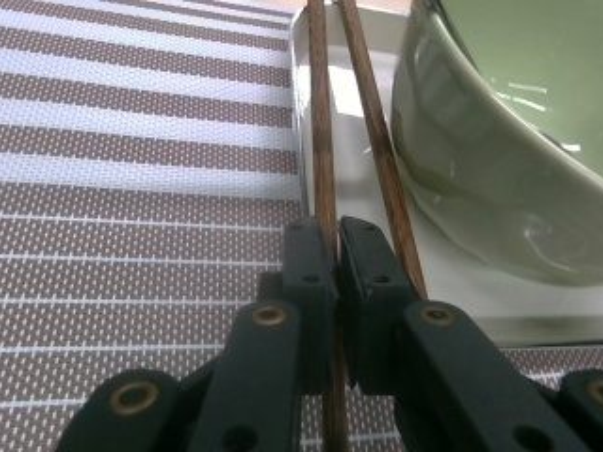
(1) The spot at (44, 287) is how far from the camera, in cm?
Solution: 11.1 centimetres
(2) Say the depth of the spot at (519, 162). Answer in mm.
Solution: 90 millimetres
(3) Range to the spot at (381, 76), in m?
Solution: 0.188 metres
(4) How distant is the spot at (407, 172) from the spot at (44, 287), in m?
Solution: 0.109 metres
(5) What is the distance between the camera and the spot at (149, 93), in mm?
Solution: 152 millimetres
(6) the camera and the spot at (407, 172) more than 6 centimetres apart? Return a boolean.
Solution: True
